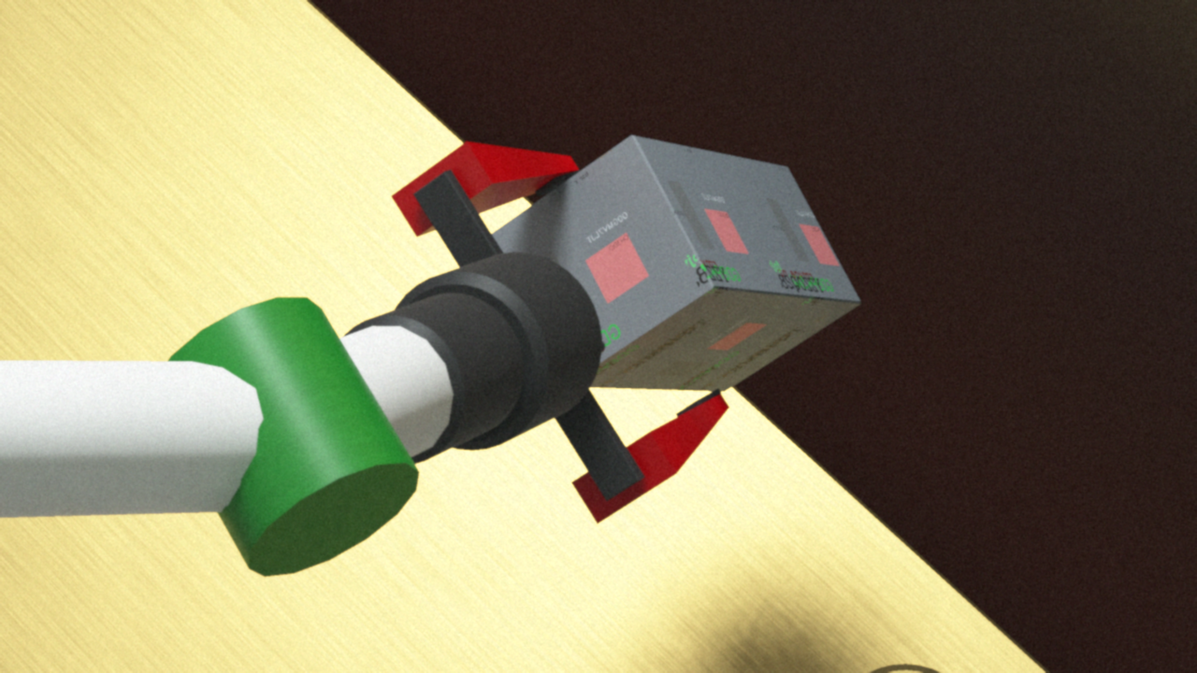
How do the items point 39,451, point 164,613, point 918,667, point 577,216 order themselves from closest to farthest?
point 39,451
point 577,216
point 918,667
point 164,613

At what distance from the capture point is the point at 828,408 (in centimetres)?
199.5

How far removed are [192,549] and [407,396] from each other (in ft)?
1.803

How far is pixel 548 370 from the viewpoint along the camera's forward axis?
35.95 inches

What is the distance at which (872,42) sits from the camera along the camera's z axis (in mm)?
1468

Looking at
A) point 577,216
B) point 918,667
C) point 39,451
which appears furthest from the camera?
point 918,667

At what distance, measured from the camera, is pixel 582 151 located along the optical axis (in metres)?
2.008

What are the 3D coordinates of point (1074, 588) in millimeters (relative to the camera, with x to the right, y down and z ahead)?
(315, 167, 1858)

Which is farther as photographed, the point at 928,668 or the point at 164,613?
the point at 164,613

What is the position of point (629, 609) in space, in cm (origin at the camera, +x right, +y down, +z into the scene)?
(1.5, 13.0, 133.5)

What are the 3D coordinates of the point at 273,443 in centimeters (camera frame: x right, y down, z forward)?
(-9.0, 3.0, 77.7)

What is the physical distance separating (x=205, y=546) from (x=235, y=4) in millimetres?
300

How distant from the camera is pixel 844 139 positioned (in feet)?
5.241

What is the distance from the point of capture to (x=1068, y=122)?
135.6 centimetres

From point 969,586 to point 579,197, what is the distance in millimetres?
1044

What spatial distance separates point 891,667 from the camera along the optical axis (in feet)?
3.917

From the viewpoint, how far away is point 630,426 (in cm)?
137.1

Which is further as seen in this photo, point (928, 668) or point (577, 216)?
point (928, 668)

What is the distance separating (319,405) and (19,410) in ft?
0.281

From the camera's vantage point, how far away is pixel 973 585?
2031mm

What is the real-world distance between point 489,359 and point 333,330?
8.2 cm

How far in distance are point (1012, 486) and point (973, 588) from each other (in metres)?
0.244
